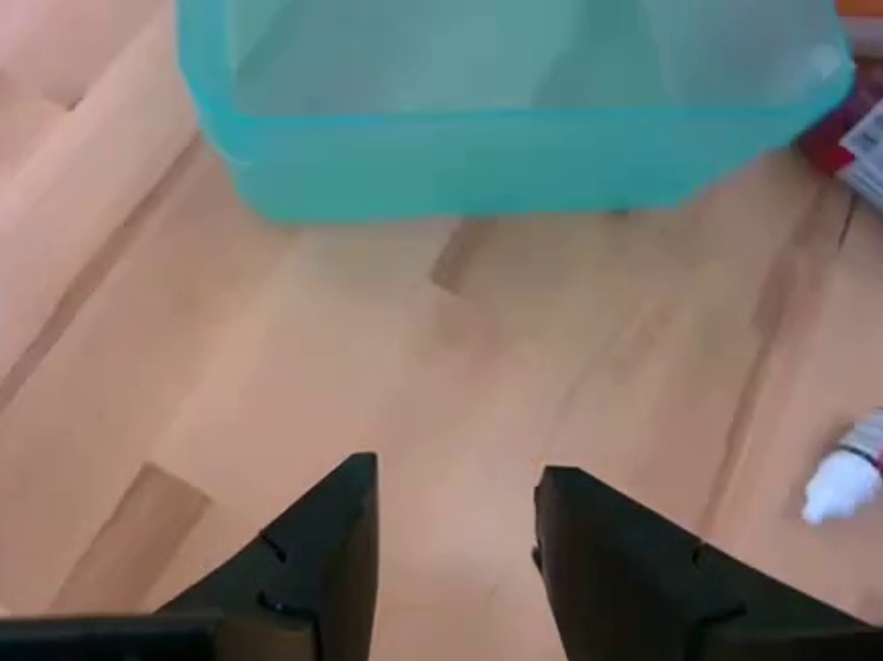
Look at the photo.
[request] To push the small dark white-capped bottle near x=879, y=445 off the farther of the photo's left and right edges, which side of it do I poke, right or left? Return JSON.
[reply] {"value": "right"}
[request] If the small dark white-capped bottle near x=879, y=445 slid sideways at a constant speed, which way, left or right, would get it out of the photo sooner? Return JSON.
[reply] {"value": "right"}
